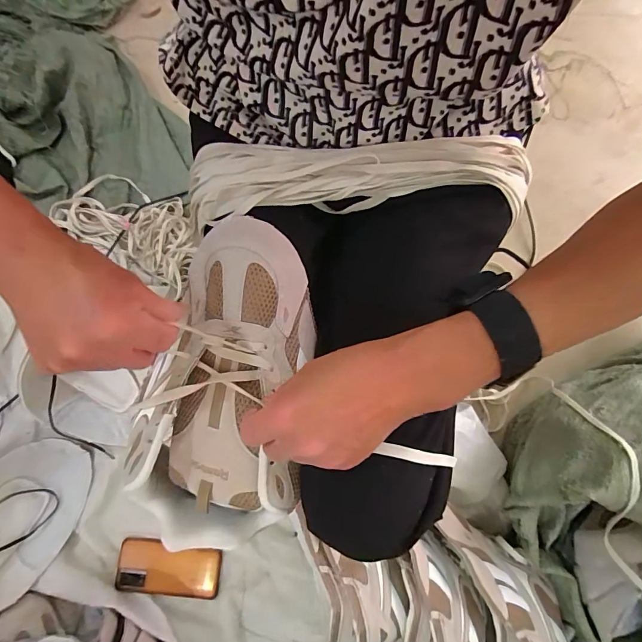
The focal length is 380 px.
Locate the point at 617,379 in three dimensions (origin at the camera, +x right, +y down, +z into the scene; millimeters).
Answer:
(405, 80, 517)

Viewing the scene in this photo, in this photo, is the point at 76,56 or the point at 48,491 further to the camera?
the point at 76,56

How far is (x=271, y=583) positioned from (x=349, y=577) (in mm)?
216

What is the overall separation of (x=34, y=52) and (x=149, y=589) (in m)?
0.97

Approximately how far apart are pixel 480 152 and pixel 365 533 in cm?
32.1

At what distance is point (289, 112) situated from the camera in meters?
0.32

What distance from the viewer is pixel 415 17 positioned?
208mm

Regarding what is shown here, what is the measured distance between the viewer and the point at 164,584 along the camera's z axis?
60.4cm

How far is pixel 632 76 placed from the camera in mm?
765

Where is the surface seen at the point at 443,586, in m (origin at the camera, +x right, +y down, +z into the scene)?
(0.150, 0.326, 0.467)

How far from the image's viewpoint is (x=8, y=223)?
20.8cm

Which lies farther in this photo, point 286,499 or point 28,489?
point 28,489

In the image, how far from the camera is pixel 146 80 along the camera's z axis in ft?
2.64

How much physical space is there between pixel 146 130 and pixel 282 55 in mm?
587

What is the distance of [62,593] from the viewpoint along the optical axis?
22.61 inches

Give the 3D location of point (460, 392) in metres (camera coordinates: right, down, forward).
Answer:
(0.080, 0.041, 0.219)

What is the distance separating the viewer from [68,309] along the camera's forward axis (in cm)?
20.4

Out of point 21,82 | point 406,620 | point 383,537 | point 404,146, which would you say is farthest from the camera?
point 21,82

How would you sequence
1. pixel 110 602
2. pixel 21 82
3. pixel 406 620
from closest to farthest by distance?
pixel 406 620, pixel 110 602, pixel 21 82

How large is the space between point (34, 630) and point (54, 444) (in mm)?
252

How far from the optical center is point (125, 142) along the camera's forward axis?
76.0cm
